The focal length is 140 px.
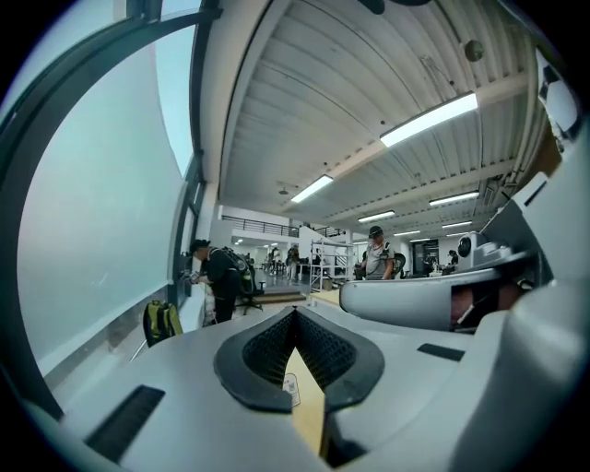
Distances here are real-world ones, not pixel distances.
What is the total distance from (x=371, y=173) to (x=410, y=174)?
0.819 metres

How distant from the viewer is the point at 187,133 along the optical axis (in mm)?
1094

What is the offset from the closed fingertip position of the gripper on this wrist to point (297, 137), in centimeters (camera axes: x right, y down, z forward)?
(4.8, -152.2, 161.6)

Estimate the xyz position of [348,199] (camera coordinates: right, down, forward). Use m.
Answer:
(1.465, -1.107, 3.528)

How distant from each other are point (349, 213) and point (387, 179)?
6.000 feet

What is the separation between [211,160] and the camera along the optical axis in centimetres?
182.9

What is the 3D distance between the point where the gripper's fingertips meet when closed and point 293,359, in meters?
0.612

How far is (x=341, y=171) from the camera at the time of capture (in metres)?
2.166

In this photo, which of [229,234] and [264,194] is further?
[264,194]

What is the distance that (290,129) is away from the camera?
1584 millimetres

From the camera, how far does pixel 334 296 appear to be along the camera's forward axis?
1572mm

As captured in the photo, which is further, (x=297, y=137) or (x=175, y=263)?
(x=297, y=137)

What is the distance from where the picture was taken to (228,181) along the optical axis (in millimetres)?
2856

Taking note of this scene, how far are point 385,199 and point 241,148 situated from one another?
3544mm

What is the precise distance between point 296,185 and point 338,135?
5.069ft

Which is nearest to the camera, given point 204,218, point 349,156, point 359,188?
point 349,156

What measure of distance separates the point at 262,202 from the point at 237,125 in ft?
8.337

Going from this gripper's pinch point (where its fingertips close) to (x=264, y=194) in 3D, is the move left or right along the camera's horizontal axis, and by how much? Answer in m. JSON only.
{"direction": "left", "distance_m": 0.778}

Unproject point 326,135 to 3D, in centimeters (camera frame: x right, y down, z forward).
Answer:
(45.9, -145.7, 162.7)

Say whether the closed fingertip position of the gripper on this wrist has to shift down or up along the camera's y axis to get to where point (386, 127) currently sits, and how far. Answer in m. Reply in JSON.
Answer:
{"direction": "up", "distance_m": 1.521}

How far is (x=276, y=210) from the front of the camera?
4224 mm

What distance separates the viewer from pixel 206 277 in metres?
1.510

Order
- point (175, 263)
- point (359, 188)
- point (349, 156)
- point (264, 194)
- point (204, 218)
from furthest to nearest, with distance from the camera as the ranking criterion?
point (264, 194) > point (359, 188) > point (204, 218) > point (349, 156) > point (175, 263)

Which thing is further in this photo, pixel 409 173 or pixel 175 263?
pixel 409 173

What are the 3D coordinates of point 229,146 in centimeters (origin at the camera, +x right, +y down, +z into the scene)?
(-92.6, -136.6, 168.4)

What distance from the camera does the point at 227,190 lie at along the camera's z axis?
327.6 centimetres

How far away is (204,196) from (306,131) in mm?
2132
